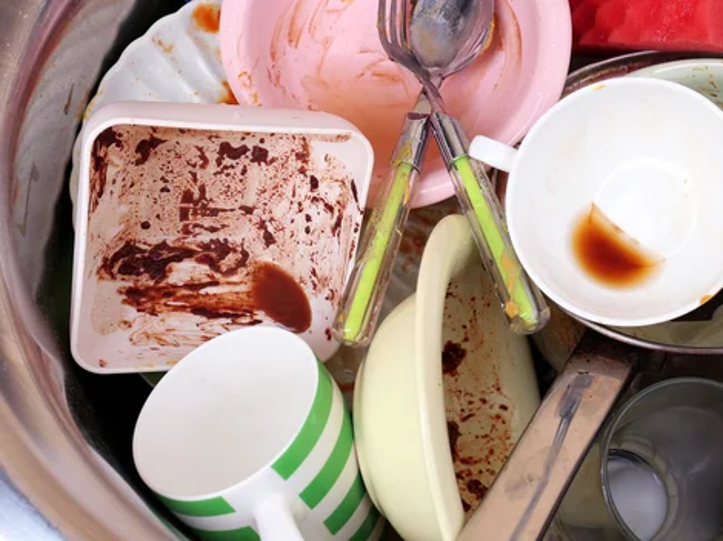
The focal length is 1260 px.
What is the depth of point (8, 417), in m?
0.56
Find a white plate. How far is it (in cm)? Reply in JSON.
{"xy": [166, 66], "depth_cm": 67.4}
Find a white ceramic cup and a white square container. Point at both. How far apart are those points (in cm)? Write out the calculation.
White ceramic cup: pixel (637, 189), depth ≈ 63.8 cm
White square container: pixel (209, 229), depth ≈ 64.2 cm
Gap across the image ≈ 21.8 cm
Depth gap = 64.2 − 63.8 = 0.4 cm
Straight-line distance = √(gap across the image² + depth gap²) = √(21.8² + 0.4²) = 21.8 cm
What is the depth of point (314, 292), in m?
0.64
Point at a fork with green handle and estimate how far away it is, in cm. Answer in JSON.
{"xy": [486, 225], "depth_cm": 60.1}
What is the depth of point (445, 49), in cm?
65.4
